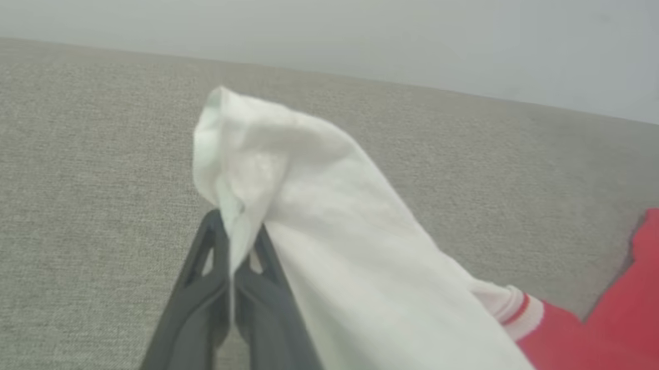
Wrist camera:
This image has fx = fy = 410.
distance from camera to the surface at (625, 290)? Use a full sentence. From the viewpoint of this photo, the surface at (625, 290) is 11.1 in away.
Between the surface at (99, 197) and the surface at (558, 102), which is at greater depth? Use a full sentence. Of the surface at (99, 197) and the surface at (558, 102), the camera is farther from the surface at (558, 102).
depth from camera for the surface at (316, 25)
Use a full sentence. The distance from the camera to the surface at (316, 25) is 22.5 in.
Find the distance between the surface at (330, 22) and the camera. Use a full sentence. From the viewpoint of this photo, the surface at (330, 22) is 22.6 in away.
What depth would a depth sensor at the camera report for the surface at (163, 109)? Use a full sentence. As far as I can tell, the surface at (163, 109) is 11.7 in from the camera.
